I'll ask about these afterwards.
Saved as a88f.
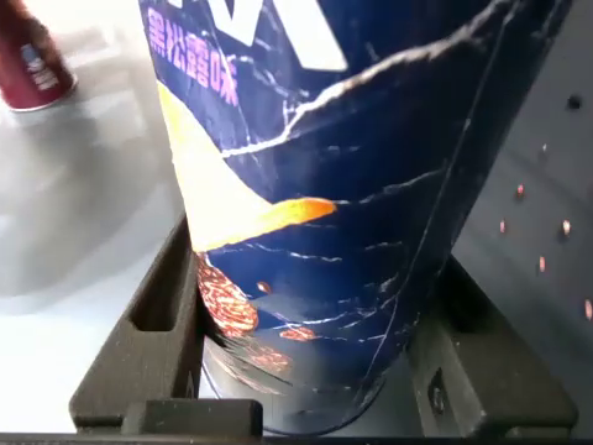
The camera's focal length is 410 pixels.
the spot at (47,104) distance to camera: 13.6 inches
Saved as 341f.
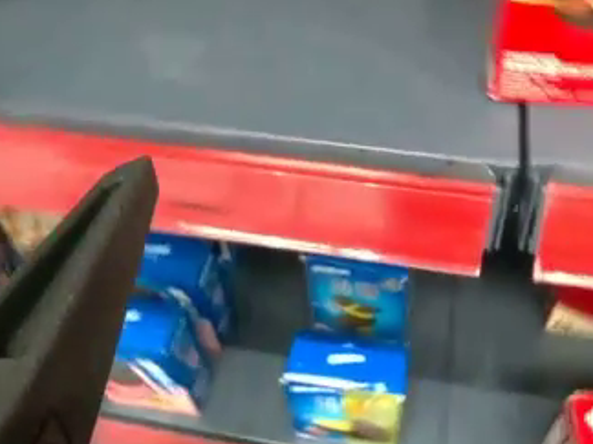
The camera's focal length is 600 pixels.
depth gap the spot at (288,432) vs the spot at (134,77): 12.5 inches
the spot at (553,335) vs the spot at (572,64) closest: the spot at (572,64)
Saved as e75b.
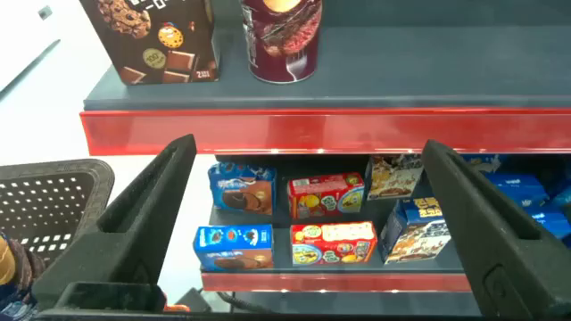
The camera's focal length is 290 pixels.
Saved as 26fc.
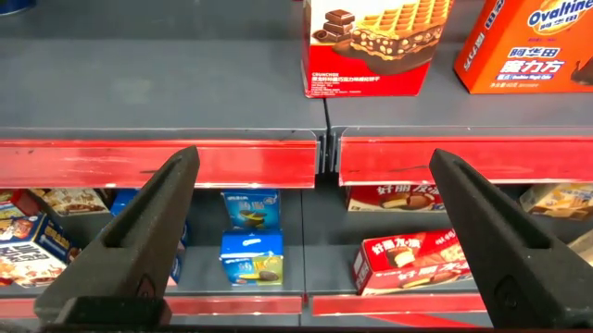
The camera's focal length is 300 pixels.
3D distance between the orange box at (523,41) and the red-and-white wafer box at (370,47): 4.7 inches
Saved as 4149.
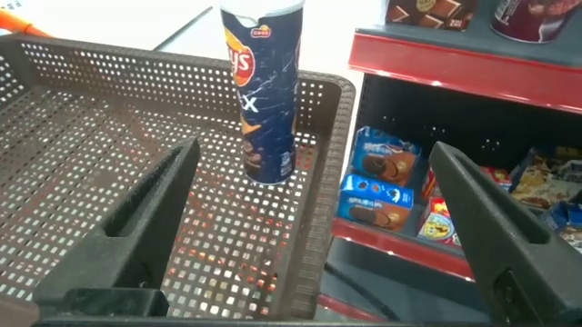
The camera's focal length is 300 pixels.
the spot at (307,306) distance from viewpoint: 7.7 inches
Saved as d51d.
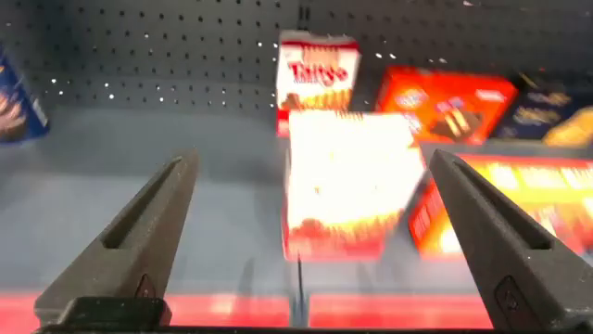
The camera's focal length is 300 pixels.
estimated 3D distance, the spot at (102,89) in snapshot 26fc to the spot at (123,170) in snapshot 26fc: 3.4 inches
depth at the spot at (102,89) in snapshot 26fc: 10.8 inches
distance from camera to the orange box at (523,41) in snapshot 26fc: 9.1 inches
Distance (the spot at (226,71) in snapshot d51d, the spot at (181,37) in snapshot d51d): 3.1 inches
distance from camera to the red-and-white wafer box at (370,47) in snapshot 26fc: 9.1 inches
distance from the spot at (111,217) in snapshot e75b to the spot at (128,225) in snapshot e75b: 0.2 inches
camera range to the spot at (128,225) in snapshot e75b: 3.2 inches
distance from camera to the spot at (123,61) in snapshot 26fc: 11.9 inches
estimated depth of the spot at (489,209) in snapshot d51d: 3.5 inches
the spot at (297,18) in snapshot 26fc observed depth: 14.2 inches
